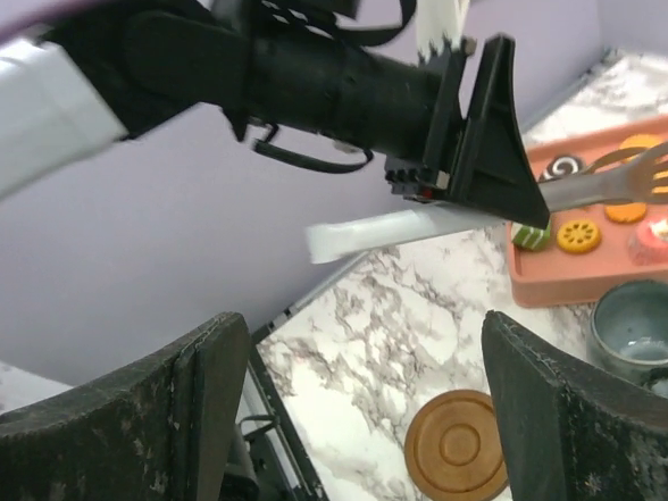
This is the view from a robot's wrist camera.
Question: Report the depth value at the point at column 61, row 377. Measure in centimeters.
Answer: 66.1 centimeters

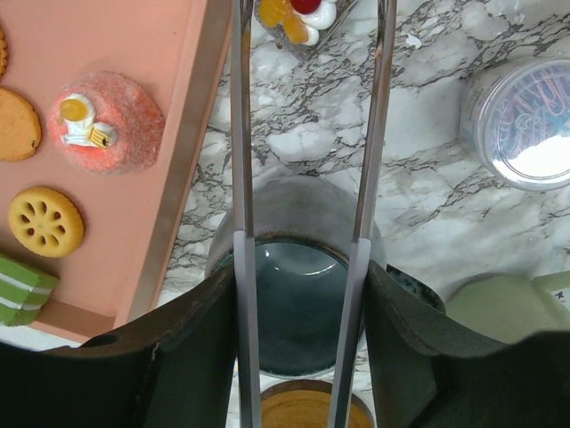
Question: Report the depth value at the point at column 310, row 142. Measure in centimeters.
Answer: 23.3 centimeters

